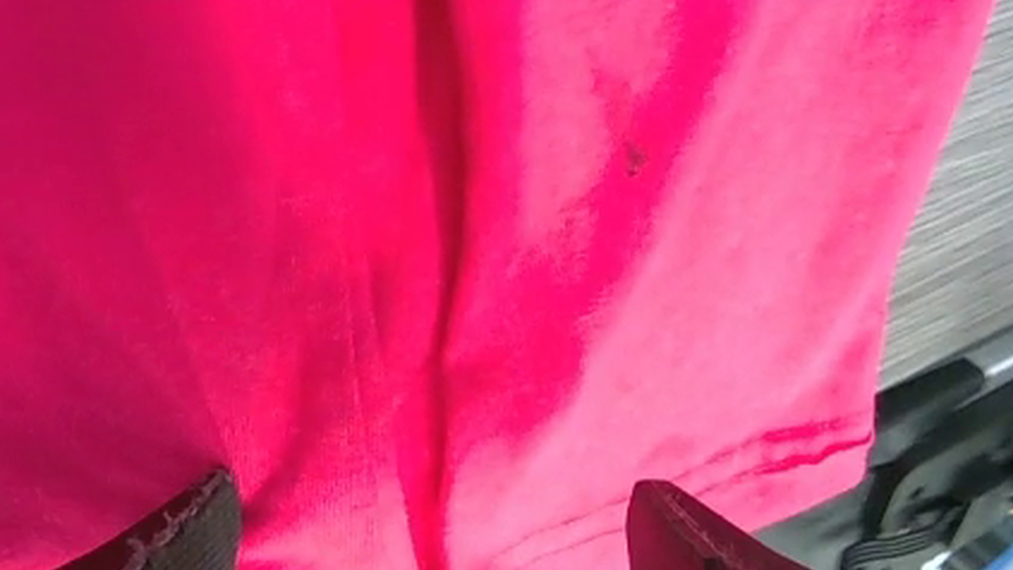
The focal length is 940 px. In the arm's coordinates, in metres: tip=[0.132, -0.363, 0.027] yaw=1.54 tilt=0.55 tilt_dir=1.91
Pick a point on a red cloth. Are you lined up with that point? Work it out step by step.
Red cloth: at (437, 164)
Spot straight below the gripper: (406, 451)
Gap right in the picture ≈ 0.007 m
Gap up in the picture ≈ 0.049 m
Picture right, in the arm's axes = (cos(yaw), sin(yaw)) = (cos(1.54), sin(1.54)) = (0.031, 1.000)
Picture up, in the arm's axes = (-sin(yaw), cos(yaw)) = (-1.000, 0.031)
Move = gap right × picture right + gap up × picture up = 0.007 × (0.031, 1.000) + 0.049 × (-1.000, 0.031) = (-0.049, 0.009) m
New position = tip + move = (0.132, -0.363) + (-0.049, 0.009) = (0.083, -0.354) m
Distance to move = √((-0.049)² + 0.009²) = 0.050 m
Lined up (within 0.02 m)? 0.050 ≥ 0.02, so no
